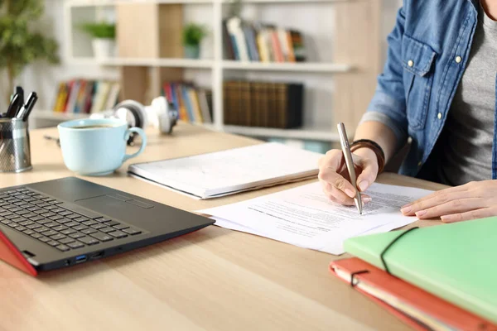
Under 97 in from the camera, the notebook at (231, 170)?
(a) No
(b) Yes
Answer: (b)
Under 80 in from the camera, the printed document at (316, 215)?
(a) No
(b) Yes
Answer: (b)
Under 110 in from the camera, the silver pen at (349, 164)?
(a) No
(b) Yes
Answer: (b)
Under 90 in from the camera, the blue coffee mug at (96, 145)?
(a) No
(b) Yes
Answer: (b)
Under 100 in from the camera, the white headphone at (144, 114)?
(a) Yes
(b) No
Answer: (a)
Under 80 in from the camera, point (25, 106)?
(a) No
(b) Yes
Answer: (b)
